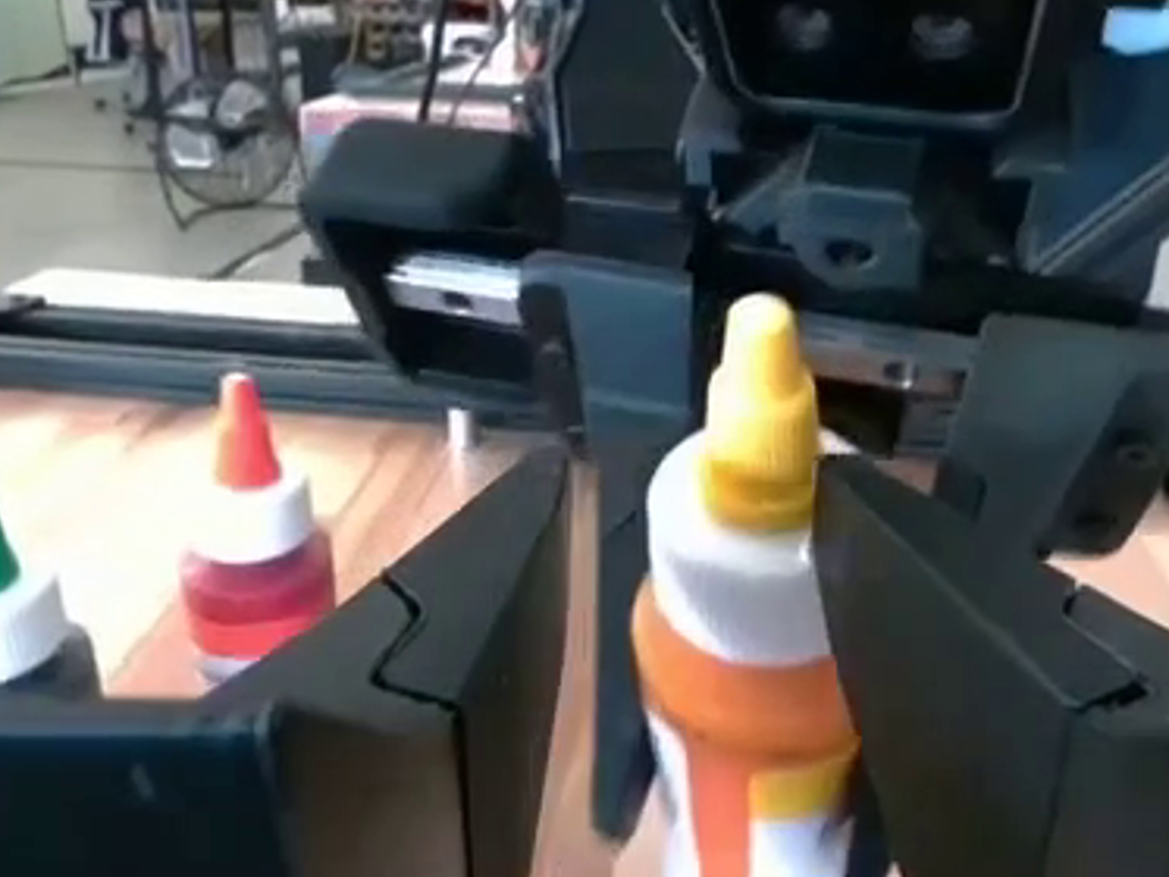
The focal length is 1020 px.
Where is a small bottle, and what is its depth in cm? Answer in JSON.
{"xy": [258, 546], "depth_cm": 22.3}
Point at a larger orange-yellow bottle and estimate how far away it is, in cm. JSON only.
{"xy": [747, 712], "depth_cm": 10.8}
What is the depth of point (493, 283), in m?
0.18
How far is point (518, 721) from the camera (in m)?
0.07
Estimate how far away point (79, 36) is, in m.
5.12
